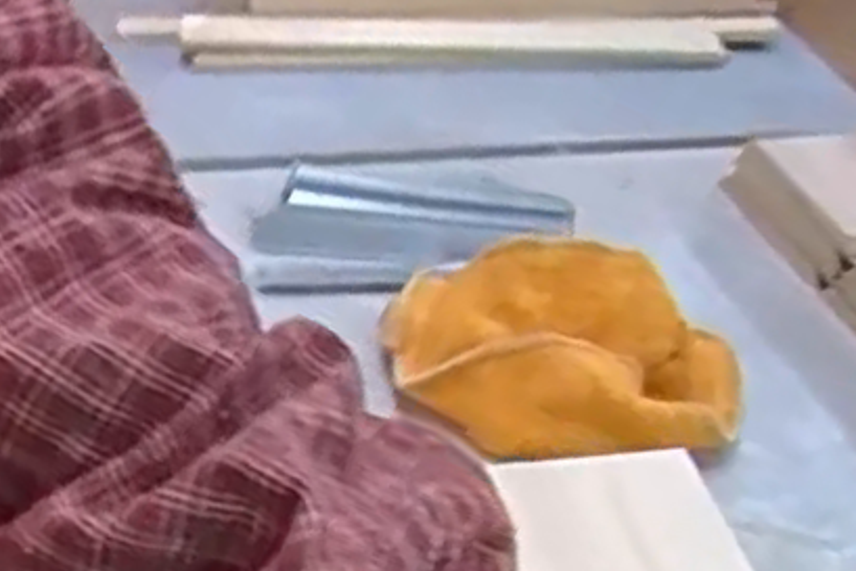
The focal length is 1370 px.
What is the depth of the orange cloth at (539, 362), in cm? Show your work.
Opposite edges: (384, 353), (735, 353)
Actual size ~ 12.4 cm
Size in pixels = 735 - 384 = 351 px
Distance from the camera = focal length * actual size / size in pixels = 1370 * 12.4 / 351 = 48.4 cm
